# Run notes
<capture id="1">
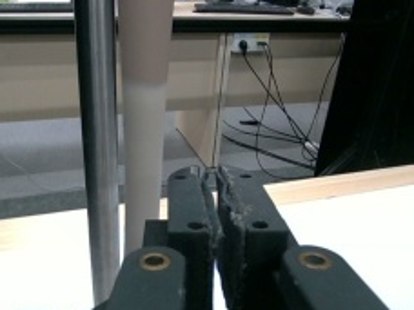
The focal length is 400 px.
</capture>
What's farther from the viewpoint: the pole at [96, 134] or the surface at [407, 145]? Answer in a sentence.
Between the pole at [96, 134] and the surface at [407, 145], the one lying at greater depth is the surface at [407, 145].
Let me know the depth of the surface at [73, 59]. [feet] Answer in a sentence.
In camera coordinates, the surface at [73, 59] has a depth of 5.4 feet.
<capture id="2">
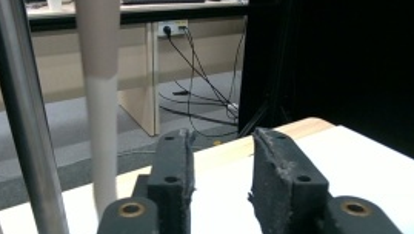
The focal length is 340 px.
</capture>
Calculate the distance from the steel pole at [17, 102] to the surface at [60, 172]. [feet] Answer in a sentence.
As the crow flies, the steel pole at [17, 102] to the surface at [60, 172] is 5.5 feet.
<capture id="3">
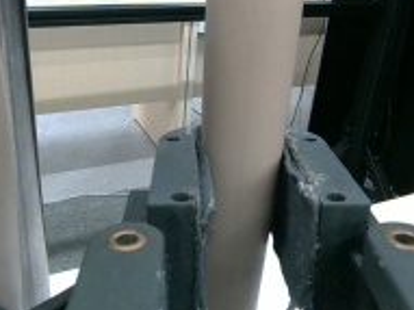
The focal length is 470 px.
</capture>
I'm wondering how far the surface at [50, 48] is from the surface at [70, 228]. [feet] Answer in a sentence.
The direct distance between the surface at [70, 228] and the surface at [50, 48] works out to 2.1 feet.
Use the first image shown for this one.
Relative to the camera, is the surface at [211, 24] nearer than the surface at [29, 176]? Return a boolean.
true
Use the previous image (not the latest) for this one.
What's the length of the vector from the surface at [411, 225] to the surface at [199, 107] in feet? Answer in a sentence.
In the real scene, the surface at [411, 225] and the surface at [199, 107] are separated by 6.3 feet, point to point.
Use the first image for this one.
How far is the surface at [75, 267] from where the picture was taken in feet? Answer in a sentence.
Seen from the camera, the surface at [75, 267] lies at a depth of 1.4 feet.
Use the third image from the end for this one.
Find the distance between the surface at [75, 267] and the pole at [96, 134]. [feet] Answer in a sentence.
From the surface at [75, 267] to the pole at [96, 134] it is 0.9 feet.
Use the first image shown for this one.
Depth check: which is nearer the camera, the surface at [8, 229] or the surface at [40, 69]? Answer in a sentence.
Between the surface at [40, 69] and the surface at [8, 229], the nearer to the camera turns out to be the surface at [8, 229].
